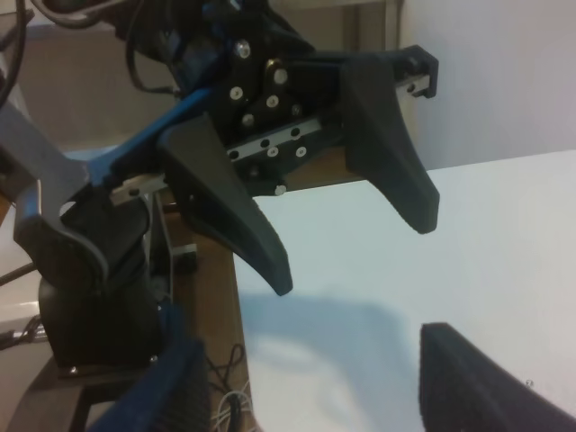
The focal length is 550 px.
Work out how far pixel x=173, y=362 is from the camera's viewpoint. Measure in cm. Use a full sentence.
Seen from the camera, pixel x=173, y=362 lies at a depth of 10.2 cm.

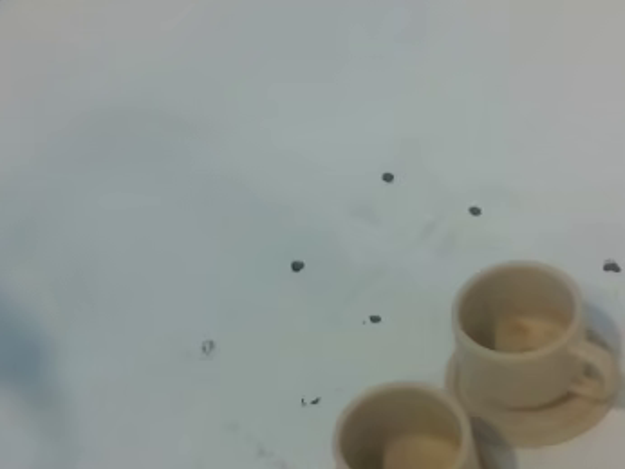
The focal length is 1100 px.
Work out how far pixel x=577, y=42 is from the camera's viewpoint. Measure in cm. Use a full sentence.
Seen from the camera, pixel x=577, y=42 lies at a depth of 63.3 cm.

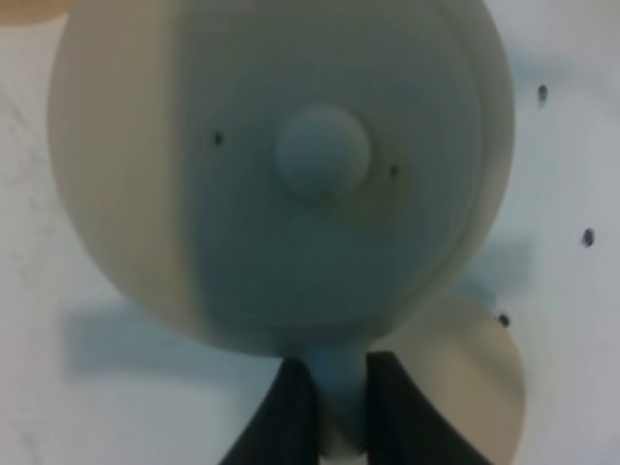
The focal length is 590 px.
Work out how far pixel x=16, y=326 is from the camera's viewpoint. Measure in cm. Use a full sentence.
Seen from the camera, pixel x=16, y=326 lies at a depth of 19.4 cm.

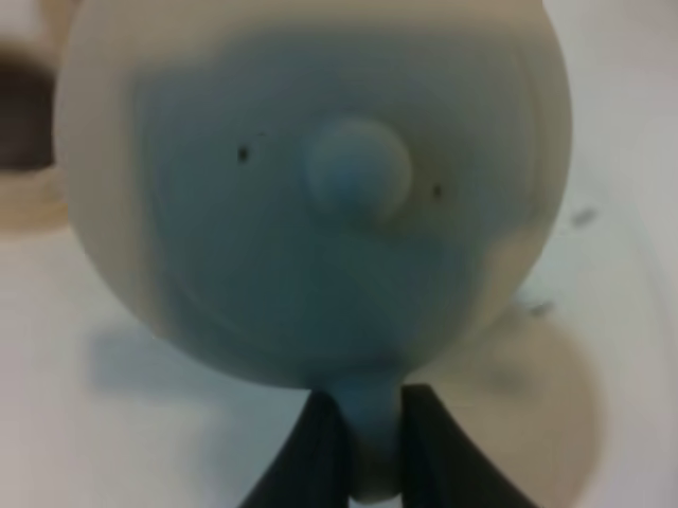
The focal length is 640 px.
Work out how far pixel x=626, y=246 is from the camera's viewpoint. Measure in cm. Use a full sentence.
Seen from the camera, pixel x=626, y=246 lies at a depth of 34.5 cm.

